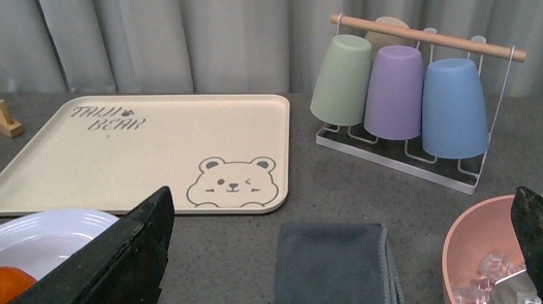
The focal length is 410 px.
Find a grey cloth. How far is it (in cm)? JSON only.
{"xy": [338, 290], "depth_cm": 39.4}
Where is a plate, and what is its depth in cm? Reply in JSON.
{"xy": [33, 243], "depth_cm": 42.9}
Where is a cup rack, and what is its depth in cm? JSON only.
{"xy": [407, 157], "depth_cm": 56.9}
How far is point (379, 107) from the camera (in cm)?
52.4
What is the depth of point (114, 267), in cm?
7.2
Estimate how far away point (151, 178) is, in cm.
54.7
